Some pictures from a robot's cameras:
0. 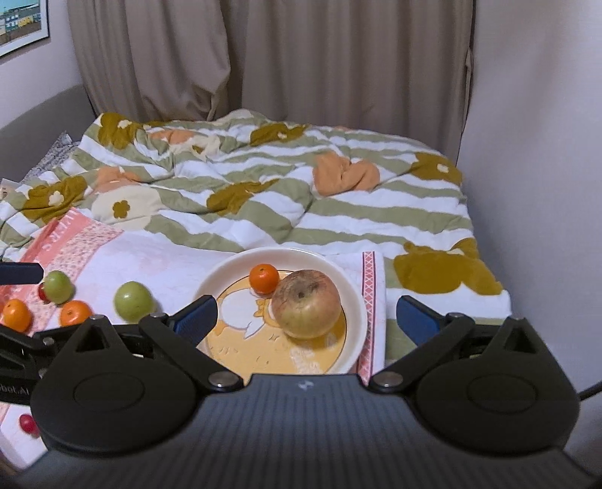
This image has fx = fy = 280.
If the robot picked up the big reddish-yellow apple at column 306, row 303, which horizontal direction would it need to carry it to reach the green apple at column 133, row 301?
left
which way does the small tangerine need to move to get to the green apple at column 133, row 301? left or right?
left
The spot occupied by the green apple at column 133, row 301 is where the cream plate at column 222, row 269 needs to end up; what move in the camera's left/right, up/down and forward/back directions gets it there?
left 103 millimetres; down 36 millimetres; back 57 millimetres
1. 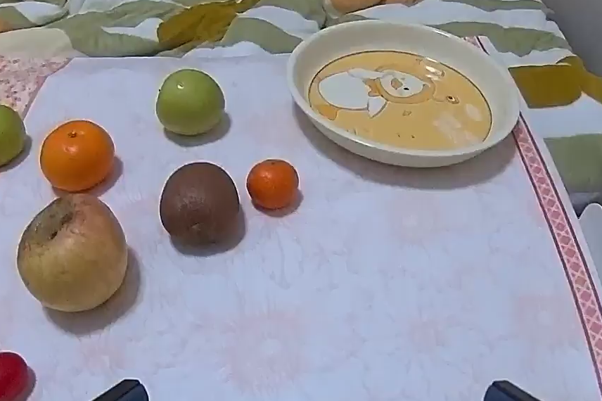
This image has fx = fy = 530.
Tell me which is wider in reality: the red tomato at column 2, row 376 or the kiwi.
the kiwi
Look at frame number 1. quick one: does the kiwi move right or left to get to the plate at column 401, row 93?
right
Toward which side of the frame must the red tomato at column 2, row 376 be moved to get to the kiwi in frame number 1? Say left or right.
right
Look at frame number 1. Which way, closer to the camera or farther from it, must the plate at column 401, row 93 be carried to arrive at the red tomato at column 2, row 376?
closer
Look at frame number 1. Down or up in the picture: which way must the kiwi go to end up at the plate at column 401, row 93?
up
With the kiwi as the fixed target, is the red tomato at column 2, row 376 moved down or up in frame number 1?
up
